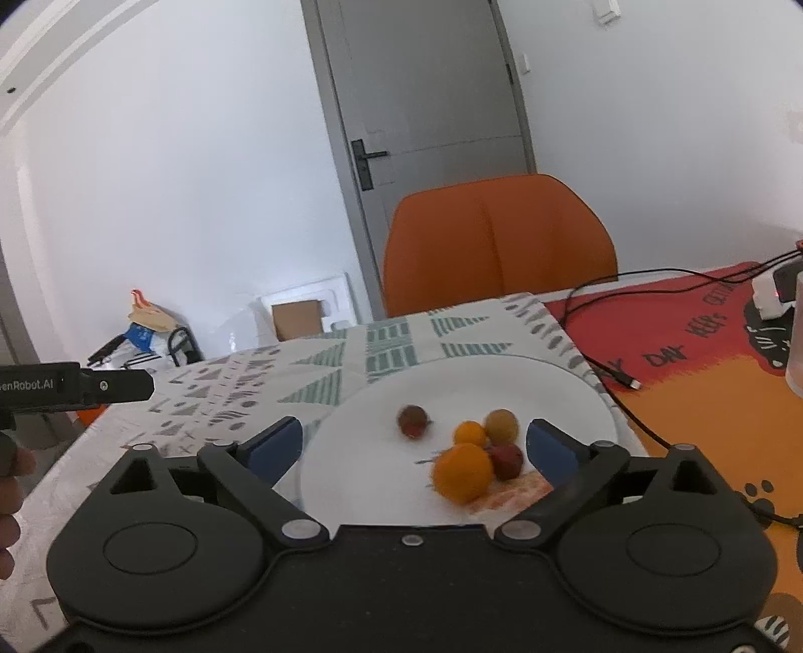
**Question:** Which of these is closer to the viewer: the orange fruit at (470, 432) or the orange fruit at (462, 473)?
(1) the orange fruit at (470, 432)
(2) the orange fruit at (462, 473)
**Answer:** (2) the orange fruit at (462, 473)

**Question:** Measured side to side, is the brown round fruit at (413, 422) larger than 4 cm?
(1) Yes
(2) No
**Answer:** (2) No

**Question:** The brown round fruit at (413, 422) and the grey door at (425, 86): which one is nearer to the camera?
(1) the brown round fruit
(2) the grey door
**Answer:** (1) the brown round fruit

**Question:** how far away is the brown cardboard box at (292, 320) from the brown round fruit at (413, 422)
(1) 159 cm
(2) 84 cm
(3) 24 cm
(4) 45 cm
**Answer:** (1) 159 cm

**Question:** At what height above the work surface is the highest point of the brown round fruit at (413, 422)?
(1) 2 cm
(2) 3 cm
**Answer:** (2) 3 cm

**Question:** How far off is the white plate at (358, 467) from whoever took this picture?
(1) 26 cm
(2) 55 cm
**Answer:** (1) 26 cm

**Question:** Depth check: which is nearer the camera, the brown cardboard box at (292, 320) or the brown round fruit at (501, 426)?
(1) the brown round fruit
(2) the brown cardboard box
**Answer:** (1) the brown round fruit

